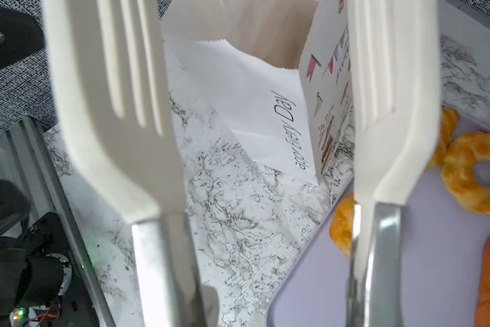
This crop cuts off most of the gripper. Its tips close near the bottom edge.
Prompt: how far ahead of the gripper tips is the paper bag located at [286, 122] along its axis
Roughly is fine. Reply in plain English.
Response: Around 182 mm to go.

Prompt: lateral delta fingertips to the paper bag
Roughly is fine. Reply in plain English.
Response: That's 5 mm right.

